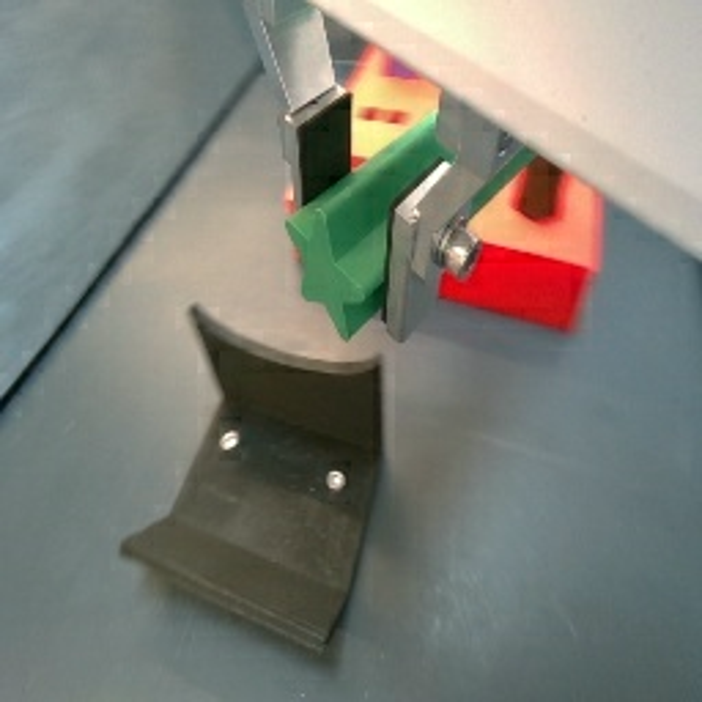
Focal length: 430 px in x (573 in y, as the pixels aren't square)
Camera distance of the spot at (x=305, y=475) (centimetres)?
~27.2 centimetres
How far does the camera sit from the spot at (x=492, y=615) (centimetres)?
~23.0 centimetres
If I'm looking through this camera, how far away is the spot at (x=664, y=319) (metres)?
~0.316 metres
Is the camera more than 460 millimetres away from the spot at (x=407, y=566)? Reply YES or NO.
NO
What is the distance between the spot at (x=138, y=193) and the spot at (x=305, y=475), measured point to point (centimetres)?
~29.9 centimetres
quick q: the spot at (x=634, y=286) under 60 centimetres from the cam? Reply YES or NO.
YES
